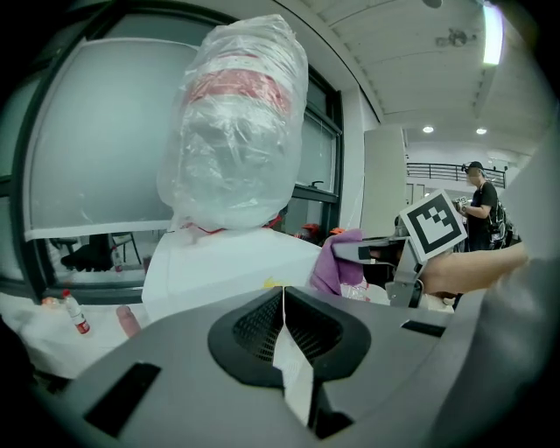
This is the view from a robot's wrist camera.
In this picture, how far from the camera is the point at 222,213?
Options: 8.5 centimeters | 4.3 centimeters | 16.7 centimeters | 33.1 centimeters
16.7 centimeters
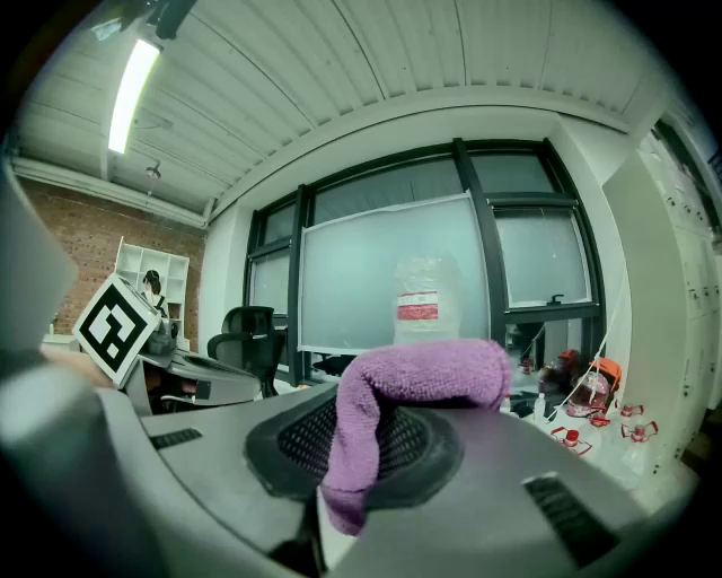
In this picture, how far from the camera is the point at 467,176?
Options: 54.0 centimeters | 103.8 centimeters | 199.6 centimeters
103.8 centimeters
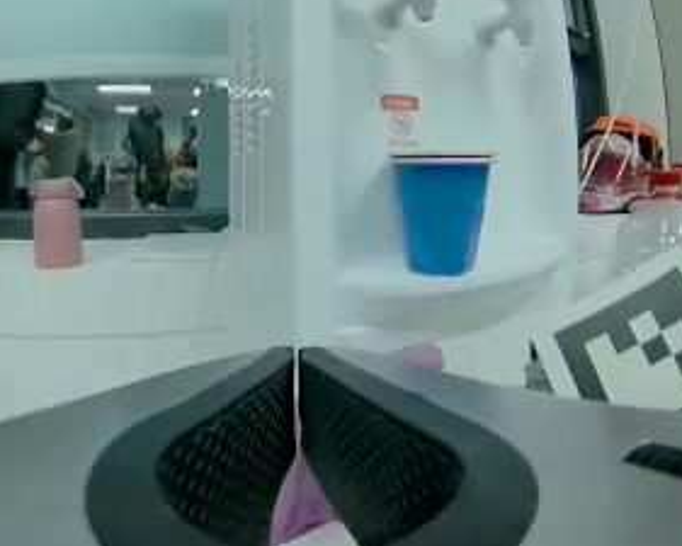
In this picture, how far from the camera is the point at 61,328?
Options: 129.6 centimeters | 91.1 centimeters | 64.1 centimeters | 45.1 centimeters
45.1 centimeters
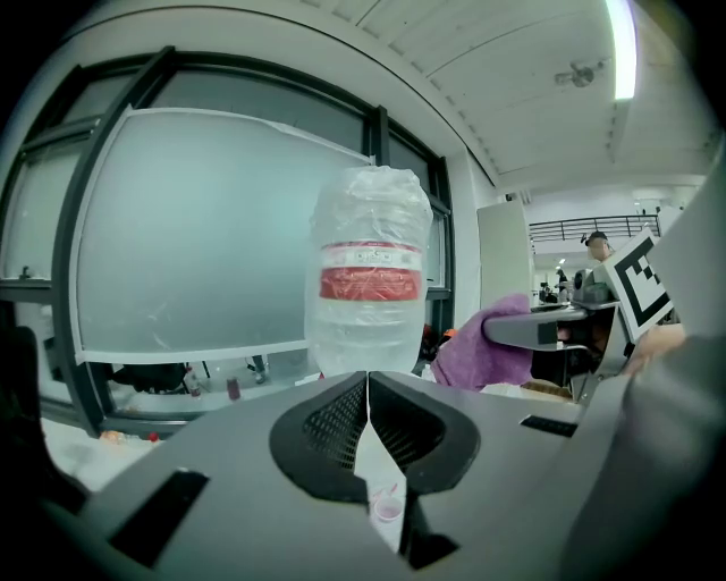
In this picture, how far from the camera is the point at 264,364?
Options: 83.4 centimeters | 134.1 centimeters | 32.3 centimeters | 51.9 centimeters
83.4 centimeters
